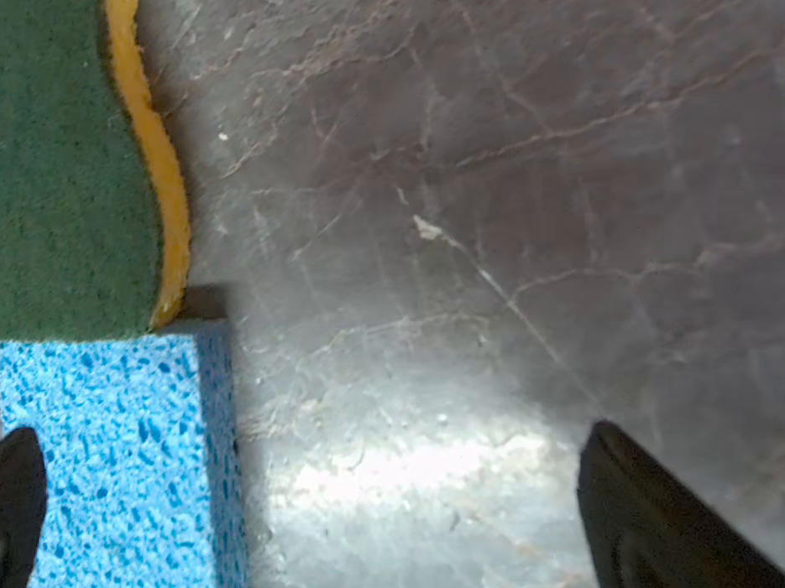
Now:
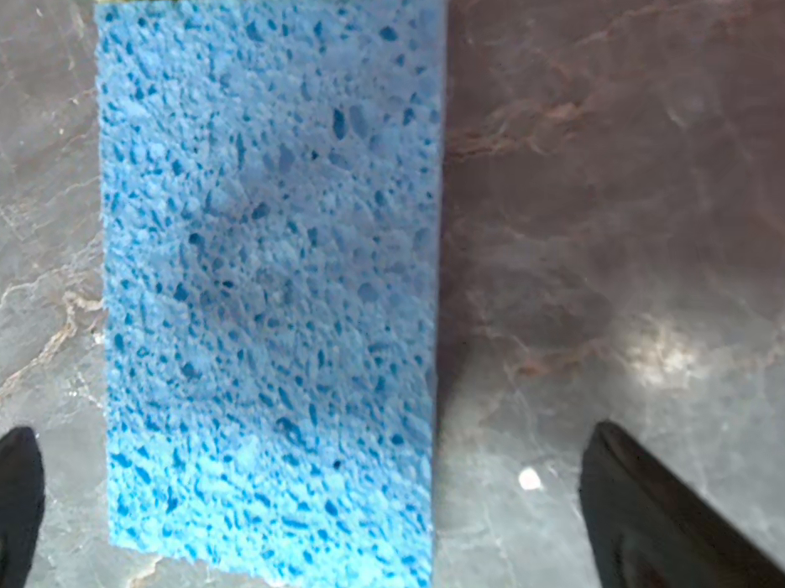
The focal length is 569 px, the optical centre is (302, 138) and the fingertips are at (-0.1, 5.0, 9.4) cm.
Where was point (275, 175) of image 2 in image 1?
[108, 466]
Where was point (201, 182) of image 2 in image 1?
[64, 468]
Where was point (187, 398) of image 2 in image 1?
out of view
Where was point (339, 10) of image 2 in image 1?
[134, 349]
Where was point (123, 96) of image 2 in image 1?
[14, 401]
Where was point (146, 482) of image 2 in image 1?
out of view
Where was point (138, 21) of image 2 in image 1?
[18, 349]
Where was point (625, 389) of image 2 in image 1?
out of view
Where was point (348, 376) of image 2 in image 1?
out of view
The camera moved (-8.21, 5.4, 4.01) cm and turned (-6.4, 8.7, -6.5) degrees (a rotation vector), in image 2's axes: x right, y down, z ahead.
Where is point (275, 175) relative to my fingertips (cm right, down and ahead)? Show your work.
Same point in image 1: (108, 466)
Lens distortion: small
With the camera's turn undone = (108, 466) rotated by (6.4, -8.7, 6.5) degrees = (-14, 377)
Shift in x = -14 - 275 = -289 px
Pixels from centre = -14 - 302 = -316 px
Depth = (focal length * move right - pixels from centre * move ahead) / shift = (569 * (-8.21) - (-316) * 4.01) / (-289) = (-4671.49 - (-1267.16)) / (-289) = -3404.33 / (-289) = 11.8 cm
Right of the camera = (x - centre x) * depth / focal length = (275 - 302) * 11.8 / 569 = -0.6 cm
Down from the camera = (y - centre y) * depth / focal length = (175 - 138) * 11.8 / 569 = 0.8 cm
Offset = (right, down, depth) - fingertips = (-0.6, 0.8, 11.8) - (-0.1, 5.0, 9.4) = (-0.5, -4.2, 2.4) cm
Is that point where the fingertips would close? no
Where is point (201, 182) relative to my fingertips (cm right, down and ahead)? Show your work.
Same point in image 1: (64, 468)
Lens distortion: small
With the camera's turn undone = (64, 468) rotated by (6.4, -8.7, 6.5) degrees = (-63, 377)
Shift in x = -63 - 201 = -264 px
Pixels from centre = -63 - 302 = -365 px
Depth = (focal length * move right - pixels from centre * move ahead) / shift = (569 * (-8.21) - (-365) * 4.01) / (-264) = (-4671.49 - (-1463.65)) / (-264) = -3207.84 / (-264) = 12.2 cm
Right of the camera = (x - centre x) * depth / focal length = (201 - 302) * 12.2 / 569 = -2.2 cm
Down from the camera = (y - centre y) * depth / focal length = (182 - 138) * 12.2 / 569 = 0.9 cm
Offset = (right, down, depth) - fingertips = (-2.2, 0.9, 12.2) - (-0.1, 5.0, 9.4) = (-2.1, -4.1, 2.8) cm
Is that point where the fingertips would close? no
